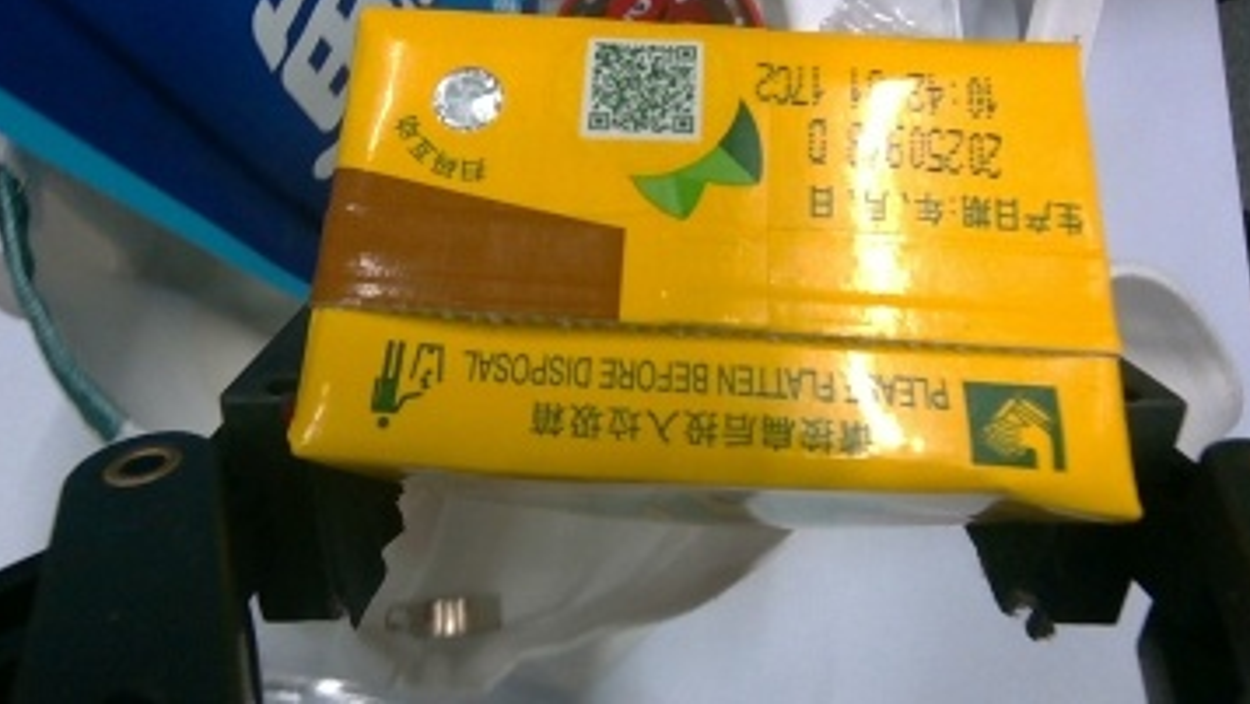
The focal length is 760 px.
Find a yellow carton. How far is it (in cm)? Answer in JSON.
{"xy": [712, 264], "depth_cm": 7.0}
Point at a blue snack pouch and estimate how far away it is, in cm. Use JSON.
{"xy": [120, 5], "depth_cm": 10.8}
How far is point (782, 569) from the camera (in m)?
0.24
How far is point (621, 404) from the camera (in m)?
0.07
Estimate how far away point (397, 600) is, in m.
0.16
